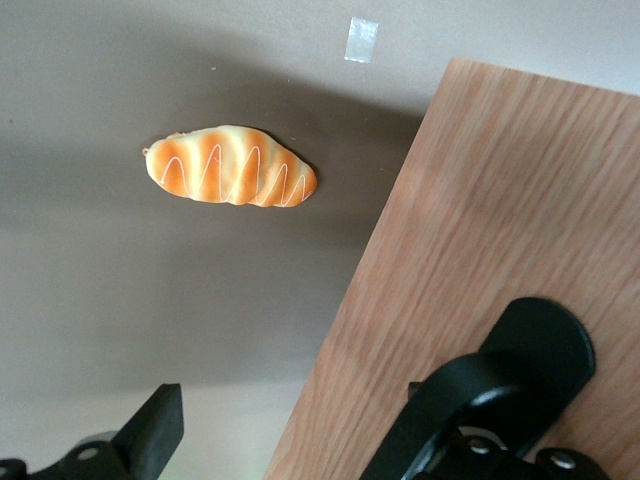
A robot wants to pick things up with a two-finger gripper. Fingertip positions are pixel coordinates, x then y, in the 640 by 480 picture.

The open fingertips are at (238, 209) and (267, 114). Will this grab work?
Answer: Yes

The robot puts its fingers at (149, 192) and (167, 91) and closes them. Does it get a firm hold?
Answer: No

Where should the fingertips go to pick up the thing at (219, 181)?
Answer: [[231, 206], [246, 111]]

